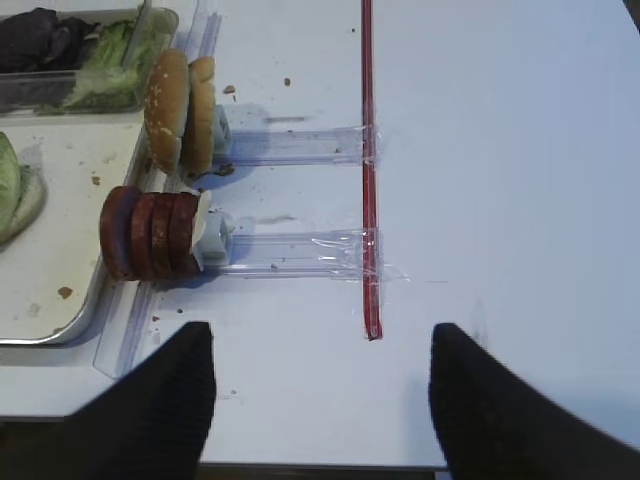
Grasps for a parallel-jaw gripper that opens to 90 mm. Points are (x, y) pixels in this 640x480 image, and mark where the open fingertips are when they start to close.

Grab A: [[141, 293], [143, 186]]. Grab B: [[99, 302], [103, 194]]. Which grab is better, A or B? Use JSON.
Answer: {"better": "A", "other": "slips"}

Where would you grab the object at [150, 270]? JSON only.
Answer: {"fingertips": [[103, 272], [222, 205]]}

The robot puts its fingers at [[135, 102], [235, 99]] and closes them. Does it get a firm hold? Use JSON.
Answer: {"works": true}

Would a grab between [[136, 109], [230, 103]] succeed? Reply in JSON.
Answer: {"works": true}

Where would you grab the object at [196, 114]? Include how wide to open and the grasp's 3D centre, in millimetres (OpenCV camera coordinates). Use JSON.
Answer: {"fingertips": [[133, 110], [234, 104]], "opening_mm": 76, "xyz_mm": [-104, -87, 365]}

